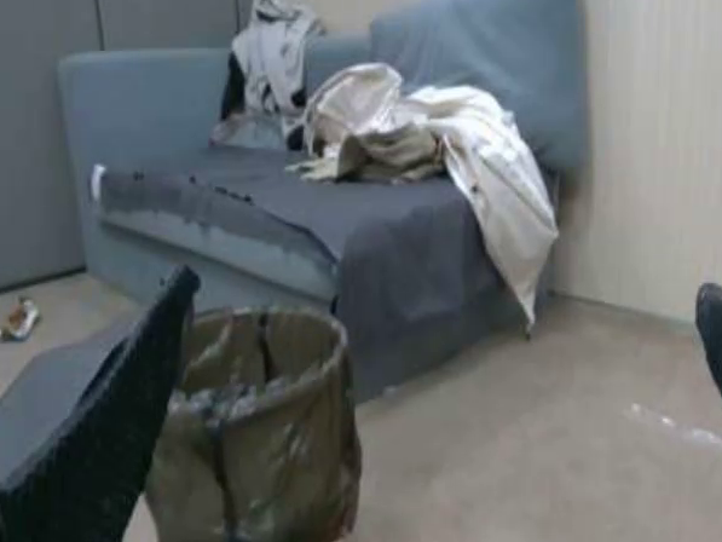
If you measured straight from the surface at (293, 179) to the surface at (652, 78) with a ruler, what would you get? Reply in plain English.
distance from the surface at (293, 179) to the surface at (652, 78) is roughly 0.83 m
what depth is the surface at (526, 491) at
Reply in plain English.
The surface at (526, 491) lies at roughly 0.84 m from the camera.
What's the straight distance from the surface at (526, 491) over to the surface at (705, 67)? Reply in plain English.
Taking depth into account, the surface at (526, 491) and the surface at (705, 67) are 0.84 m apart.
Relative to the camera, is the surface at (212, 13) nearer than the surface at (652, 78)?
No.
Distance of the surface at (705, 67) from the lens? Reply in plain English.
The z-distance from the camera to the surface at (705, 67) is 1.22 m.
The surface at (521, 136) is how far from the surface at (668, 114)? Reply in plain English.
distance from the surface at (668, 114) to the surface at (521, 136) is roughly 0.32 m
What is the distance between the camera and the surface at (293, 179)? Reply in plain English.
The surface at (293, 179) has a depth from the camera of 1.40 m.
